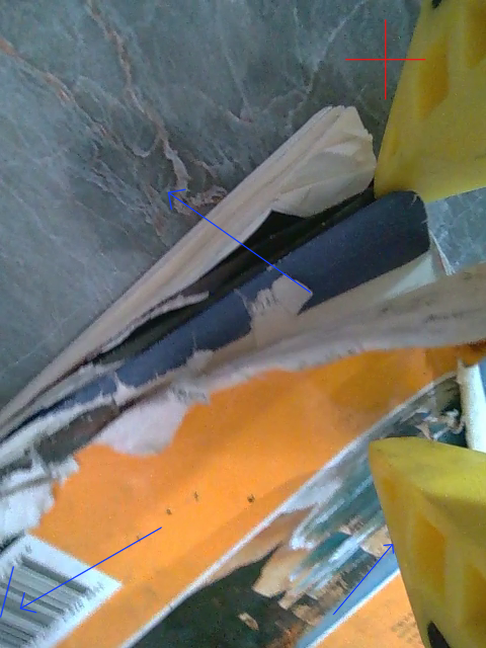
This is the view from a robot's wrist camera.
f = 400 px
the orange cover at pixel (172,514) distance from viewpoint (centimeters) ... 9.5
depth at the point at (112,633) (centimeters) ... 10.1
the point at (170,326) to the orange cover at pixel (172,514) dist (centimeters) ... 4.7
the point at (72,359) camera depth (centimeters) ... 8.5
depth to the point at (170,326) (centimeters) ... 8.2
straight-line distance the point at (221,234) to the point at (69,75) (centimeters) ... 4.0
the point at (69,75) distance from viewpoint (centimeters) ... 7.2
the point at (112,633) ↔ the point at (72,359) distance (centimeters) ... 7.4
